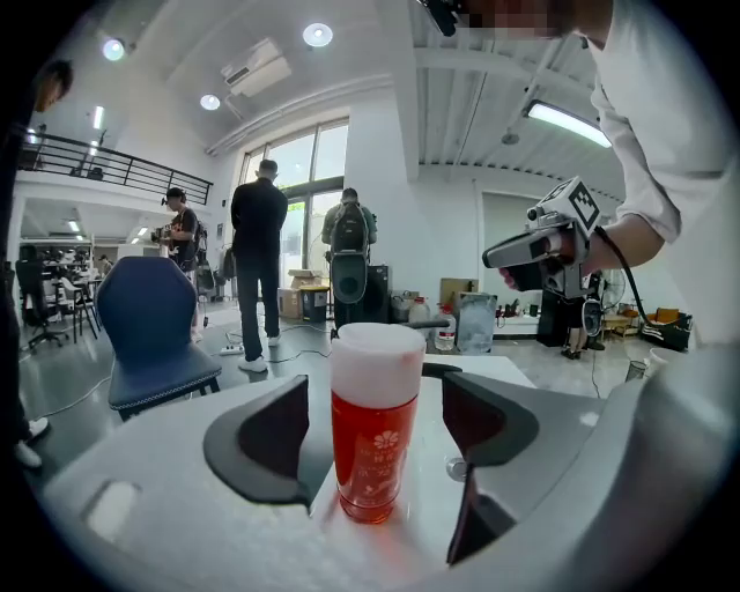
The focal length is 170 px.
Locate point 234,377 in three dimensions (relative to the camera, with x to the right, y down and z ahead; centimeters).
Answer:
(-100.6, 61.2, 100.4)

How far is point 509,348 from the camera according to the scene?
2256 mm

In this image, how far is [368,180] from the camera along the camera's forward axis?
283.6 centimetres

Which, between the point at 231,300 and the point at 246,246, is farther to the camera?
the point at 231,300

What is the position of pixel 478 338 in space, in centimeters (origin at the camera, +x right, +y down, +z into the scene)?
(145.5, 61.6, 215.9)

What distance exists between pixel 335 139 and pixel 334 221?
320.1 centimetres

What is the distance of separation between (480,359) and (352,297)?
46.70 inches

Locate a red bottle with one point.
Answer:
(374, 457)

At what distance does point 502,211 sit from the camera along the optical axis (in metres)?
2.505

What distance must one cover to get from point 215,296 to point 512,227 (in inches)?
268.27

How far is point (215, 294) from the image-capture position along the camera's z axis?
3.677 meters

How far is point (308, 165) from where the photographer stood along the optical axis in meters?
3.316

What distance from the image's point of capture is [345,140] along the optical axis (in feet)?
9.993

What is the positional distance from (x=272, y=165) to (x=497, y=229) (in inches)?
131.47

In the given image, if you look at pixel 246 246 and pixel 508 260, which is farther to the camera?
pixel 246 246

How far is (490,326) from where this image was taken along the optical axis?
2.147 metres

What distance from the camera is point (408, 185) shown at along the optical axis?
271.4cm

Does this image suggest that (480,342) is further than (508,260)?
Yes
